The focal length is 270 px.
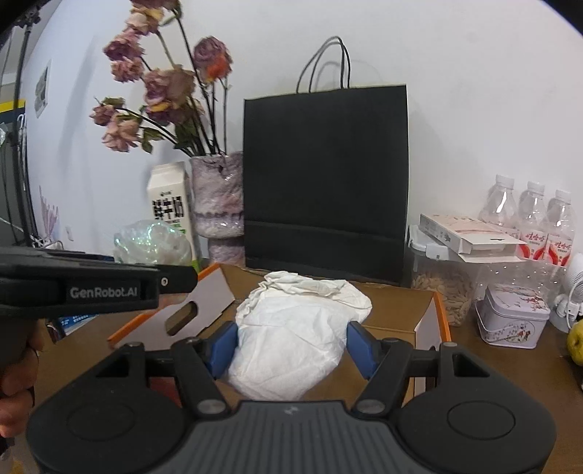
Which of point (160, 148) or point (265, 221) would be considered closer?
point (265, 221)

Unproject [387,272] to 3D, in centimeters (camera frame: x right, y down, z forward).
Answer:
(13.2, 1.3, 35.9)

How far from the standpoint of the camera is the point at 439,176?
0.382 metres

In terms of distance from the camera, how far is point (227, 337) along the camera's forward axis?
0.119 metres

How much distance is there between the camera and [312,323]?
13.7 cm

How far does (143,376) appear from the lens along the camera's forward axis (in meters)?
0.066

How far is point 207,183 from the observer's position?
42.8 centimetres

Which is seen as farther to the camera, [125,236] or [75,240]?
[75,240]

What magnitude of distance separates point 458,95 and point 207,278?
0.497m

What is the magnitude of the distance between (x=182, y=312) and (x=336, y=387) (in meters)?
0.220

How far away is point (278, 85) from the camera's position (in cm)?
43.4

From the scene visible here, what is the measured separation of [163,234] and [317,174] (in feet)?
0.820

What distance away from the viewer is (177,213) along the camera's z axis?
456 mm

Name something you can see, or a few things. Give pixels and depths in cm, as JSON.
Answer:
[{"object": "crumpled white bag", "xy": [295, 335], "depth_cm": 13.0}]

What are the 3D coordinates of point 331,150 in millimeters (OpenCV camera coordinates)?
(52, -152, 340)

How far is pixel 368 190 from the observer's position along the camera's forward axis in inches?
13.14

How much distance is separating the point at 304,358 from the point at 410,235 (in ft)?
0.953

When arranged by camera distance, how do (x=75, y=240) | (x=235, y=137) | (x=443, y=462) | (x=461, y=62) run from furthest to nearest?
1. (x=75, y=240)
2. (x=235, y=137)
3. (x=461, y=62)
4. (x=443, y=462)
